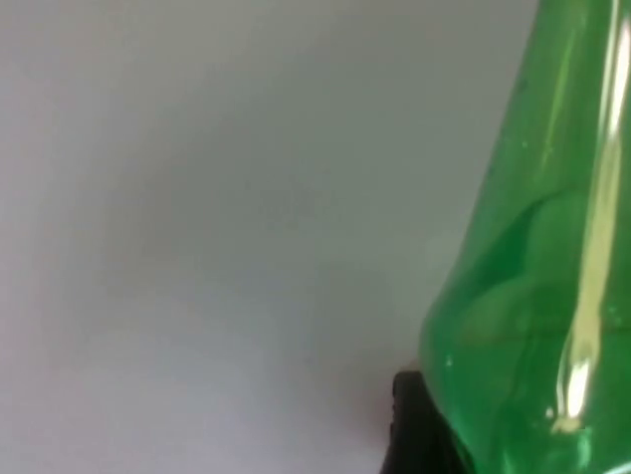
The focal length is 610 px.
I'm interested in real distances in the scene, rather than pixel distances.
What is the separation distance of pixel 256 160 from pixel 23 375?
59mm

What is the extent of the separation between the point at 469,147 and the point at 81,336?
0.256 feet

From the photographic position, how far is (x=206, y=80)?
103 mm

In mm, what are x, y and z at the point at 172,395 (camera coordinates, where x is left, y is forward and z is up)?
(27, 117, -30)

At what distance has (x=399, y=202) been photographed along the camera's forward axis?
0.110 meters

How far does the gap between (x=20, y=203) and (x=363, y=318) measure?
64mm

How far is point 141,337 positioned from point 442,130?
6.6 centimetres

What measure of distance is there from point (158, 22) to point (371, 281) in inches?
2.26

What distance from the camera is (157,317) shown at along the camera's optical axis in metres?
0.113

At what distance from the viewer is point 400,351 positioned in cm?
11.7

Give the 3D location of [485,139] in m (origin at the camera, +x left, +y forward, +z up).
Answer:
(-0.030, 0.108, 0.017)

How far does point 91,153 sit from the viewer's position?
0.344 ft

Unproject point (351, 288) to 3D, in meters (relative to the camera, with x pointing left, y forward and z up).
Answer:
(-0.007, 0.113, -0.010)

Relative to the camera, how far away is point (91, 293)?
11.1 cm

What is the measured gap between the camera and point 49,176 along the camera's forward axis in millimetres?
106

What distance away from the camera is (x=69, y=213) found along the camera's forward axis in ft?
0.352

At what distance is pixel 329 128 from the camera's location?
106mm

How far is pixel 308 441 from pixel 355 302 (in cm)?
3.0
